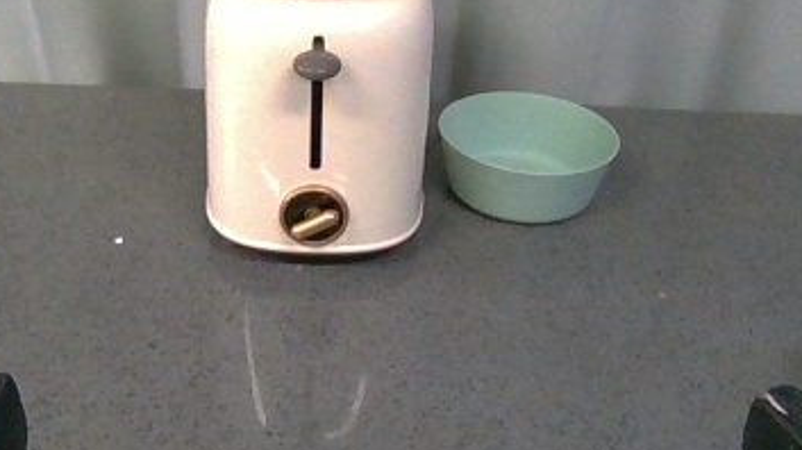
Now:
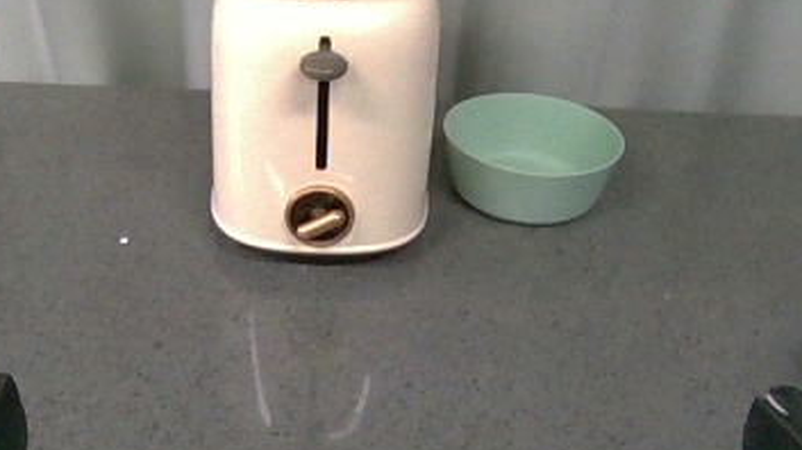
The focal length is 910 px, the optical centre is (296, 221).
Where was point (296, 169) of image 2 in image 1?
[290, 168]
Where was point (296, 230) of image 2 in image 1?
[290, 230]
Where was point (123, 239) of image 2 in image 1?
[118, 239]
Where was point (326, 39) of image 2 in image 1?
[319, 39]
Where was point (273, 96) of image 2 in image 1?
[267, 96]
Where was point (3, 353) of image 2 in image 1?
out of view
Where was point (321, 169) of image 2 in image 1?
[315, 168]
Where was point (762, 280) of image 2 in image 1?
[757, 278]
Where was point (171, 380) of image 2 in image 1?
[165, 381]
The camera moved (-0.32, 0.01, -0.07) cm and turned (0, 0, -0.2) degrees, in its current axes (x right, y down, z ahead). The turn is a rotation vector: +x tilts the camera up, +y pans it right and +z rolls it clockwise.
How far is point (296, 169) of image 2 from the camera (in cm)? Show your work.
In image 1: (290, 168)
Lens distortion: small
Without the rotation = (290, 168) rotated by (0, 0, 0.2) degrees = (290, 168)
Shift in x = 290 - 296 = -6 px, too small to triangulate
Depth by eye ≈ 51.0 cm
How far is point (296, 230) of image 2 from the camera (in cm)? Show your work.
In image 1: (290, 230)
Lens distortion: small
Without the rotation = (290, 230) rotated by (0, 0, 0.2) degrees = (290, 230)
Shift in x = 290 - 296 = -6 px, too small to triangulate
Depth by eye ≈ 52.5 cm
